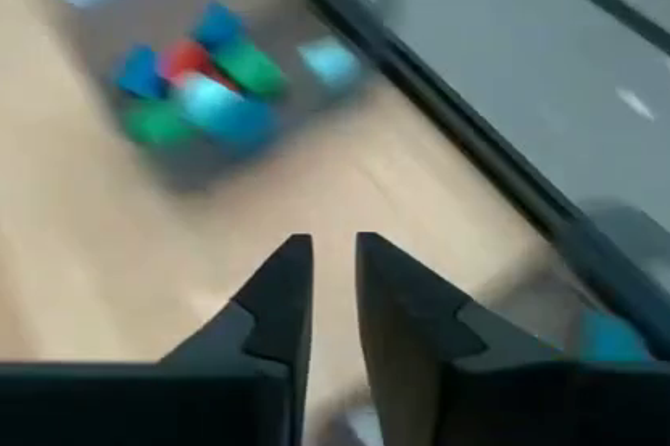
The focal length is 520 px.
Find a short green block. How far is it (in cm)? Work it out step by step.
Location: (245, 63)
Edge pixels: (227, 47), (279, 93)
Size in the image = √((279 − 227)² + (93 − 47)²) = 69 px
True size ≈ 5.2 cm
Depth = focal length × true size ÷ size in the image = 520 × 5.2 ÷ 69 = 39.2 cm
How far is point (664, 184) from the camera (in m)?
0.360
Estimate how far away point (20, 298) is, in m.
0.330
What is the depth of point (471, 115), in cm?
34.6
